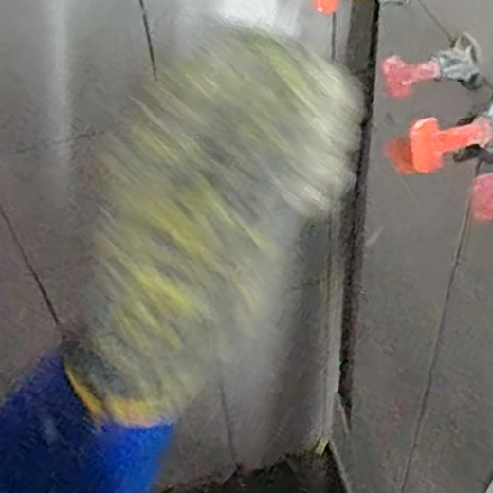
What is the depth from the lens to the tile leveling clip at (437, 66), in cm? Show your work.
Edges: (380, 71), (480, 58)
Actual size parallel to the image plane ≈ 5.4 cm
Size in pixels = sqrt((480 - 380)^2 + (71 - 58)^2) = 101 px
Focal length ≈ 670 px
Depth = focal length * actual size / size in pixels = 670 * 5.4 / 101 = 35.8 cm
